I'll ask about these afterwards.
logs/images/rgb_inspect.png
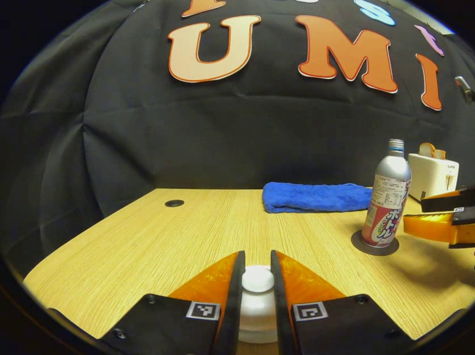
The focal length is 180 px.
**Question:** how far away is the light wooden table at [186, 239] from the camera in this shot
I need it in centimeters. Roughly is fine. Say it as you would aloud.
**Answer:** Thirty-one centimetres.

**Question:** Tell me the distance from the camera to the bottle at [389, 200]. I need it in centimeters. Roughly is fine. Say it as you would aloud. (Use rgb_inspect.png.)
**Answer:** Nineteen centimetres.

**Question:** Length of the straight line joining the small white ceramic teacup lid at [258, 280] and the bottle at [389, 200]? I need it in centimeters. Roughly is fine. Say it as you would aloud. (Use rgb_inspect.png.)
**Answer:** Twenty-three centimetres.

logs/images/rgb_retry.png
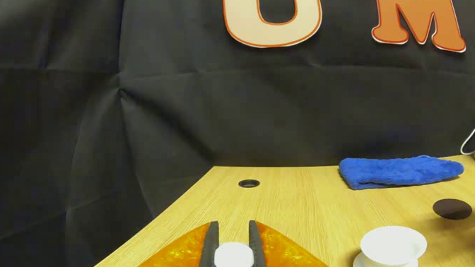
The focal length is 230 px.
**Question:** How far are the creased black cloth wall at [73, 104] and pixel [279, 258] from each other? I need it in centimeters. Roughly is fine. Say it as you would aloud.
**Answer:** Fifty-five centimetres.

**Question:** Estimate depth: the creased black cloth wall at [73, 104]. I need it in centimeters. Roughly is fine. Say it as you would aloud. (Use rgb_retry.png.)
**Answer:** Forty-three centimetres.

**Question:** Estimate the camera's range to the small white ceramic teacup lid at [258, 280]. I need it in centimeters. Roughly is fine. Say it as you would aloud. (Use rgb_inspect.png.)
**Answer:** Ten centimetres.

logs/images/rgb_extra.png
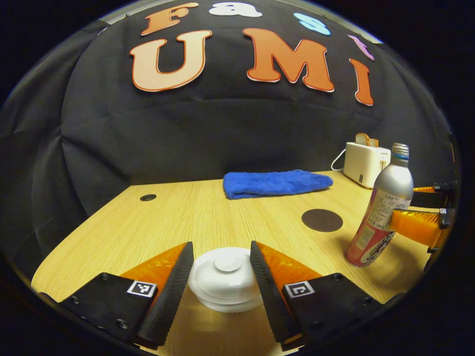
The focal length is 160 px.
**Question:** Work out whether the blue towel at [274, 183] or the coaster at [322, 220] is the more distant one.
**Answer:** The blue towel.

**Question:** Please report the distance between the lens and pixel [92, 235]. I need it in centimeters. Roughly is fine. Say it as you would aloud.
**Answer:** Twenty-two centimetres.

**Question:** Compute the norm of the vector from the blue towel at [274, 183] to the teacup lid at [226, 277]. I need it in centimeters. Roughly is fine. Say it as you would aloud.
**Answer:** Thirty-nine centimetres.

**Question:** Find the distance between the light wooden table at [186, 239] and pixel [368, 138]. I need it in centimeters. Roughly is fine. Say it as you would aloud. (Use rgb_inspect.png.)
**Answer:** Fifty-nine centimetres.

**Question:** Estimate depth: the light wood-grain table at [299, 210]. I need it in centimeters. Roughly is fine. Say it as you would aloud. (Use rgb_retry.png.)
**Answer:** Forty-one centimetres.

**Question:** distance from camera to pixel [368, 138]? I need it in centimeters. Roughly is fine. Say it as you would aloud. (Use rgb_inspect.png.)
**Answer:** Forty-five centimetres.

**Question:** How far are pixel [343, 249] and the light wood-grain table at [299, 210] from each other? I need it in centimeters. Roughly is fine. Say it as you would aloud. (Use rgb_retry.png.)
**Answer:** Fifteen centimetres.

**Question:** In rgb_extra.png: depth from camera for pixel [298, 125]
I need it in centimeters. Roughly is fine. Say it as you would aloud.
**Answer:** Fifty-two centimetres.

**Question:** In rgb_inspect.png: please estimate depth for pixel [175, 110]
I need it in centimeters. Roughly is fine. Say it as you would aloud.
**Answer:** Fifty centimetres.

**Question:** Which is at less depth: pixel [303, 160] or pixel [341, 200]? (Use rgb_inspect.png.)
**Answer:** Pixel [341, 200].

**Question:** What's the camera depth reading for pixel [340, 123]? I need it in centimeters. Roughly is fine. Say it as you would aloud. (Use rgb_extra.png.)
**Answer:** Fifty-three centimetres.

